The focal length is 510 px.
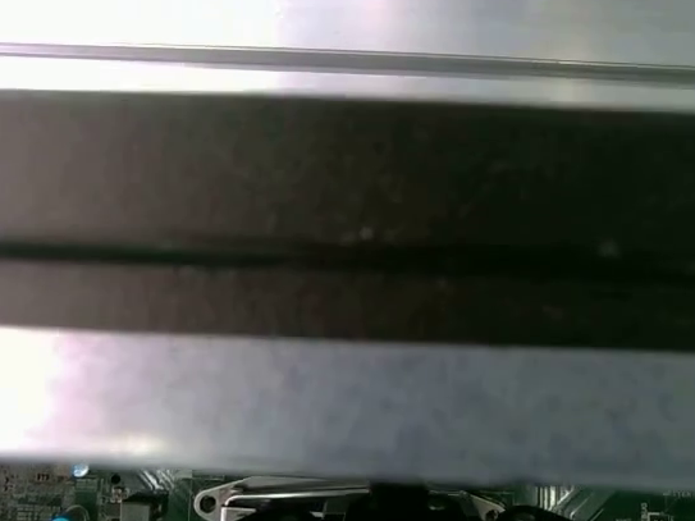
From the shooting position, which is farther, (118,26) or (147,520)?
(118,26)

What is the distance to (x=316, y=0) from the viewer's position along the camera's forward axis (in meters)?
0.212

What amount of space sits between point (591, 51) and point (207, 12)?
160mm

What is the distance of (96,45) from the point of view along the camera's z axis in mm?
213

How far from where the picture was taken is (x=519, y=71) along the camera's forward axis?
0.207 meters

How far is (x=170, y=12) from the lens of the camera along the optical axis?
213mm

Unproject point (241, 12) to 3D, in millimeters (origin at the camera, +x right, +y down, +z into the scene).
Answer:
(-44, -103, 212)

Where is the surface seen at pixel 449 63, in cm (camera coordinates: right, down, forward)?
(4.2, -8.1, 20.8)

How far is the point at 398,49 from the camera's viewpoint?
0.689 feet

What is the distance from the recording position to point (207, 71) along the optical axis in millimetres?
210

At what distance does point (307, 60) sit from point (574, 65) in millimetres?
109

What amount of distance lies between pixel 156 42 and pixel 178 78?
18 millimetres

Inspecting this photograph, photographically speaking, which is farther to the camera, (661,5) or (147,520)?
(661,5)

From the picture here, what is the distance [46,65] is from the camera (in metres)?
0.213

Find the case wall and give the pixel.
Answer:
[366,213]

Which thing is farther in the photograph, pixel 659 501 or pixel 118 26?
pixel 118 26

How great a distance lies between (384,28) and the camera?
211 mm
